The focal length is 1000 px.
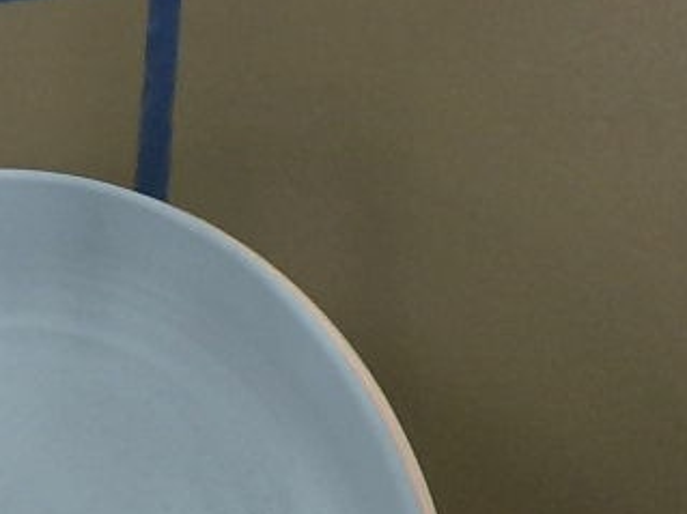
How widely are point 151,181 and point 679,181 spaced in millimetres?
137

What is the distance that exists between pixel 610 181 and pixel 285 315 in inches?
3.50

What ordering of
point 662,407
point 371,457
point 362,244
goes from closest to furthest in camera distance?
point 371,457 → point 662,407 → point 362,244

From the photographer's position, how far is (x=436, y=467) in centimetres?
23.4

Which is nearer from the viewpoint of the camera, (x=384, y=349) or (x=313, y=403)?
(x=313, y=403)

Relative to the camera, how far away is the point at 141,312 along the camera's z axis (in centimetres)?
24.0

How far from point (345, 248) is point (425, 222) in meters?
0.02

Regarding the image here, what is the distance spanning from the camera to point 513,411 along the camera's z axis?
234 mm

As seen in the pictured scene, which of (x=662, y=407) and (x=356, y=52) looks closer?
(x=662, y=407)

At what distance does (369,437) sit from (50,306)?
93 mm

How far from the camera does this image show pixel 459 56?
263 millimetres

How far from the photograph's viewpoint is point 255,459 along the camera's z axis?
230 millimetres

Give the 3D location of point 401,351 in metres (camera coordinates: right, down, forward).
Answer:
(0.014, 0.023, 0.243)

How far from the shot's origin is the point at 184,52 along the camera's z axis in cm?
28.2

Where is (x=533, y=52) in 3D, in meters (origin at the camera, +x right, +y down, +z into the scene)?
(0.049, -0.053, 0.259)

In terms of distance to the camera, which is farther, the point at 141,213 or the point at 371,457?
the point at 141,213

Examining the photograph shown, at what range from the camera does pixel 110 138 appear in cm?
27.8

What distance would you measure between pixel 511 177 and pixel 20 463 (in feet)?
0.46

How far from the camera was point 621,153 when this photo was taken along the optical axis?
0.25 m

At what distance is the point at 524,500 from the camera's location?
228mm

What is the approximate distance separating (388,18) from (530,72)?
4.2cm

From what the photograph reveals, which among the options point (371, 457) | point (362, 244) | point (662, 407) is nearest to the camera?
point (371, 457)

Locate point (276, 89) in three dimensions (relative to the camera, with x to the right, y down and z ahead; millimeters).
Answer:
(-18, -46, 272)
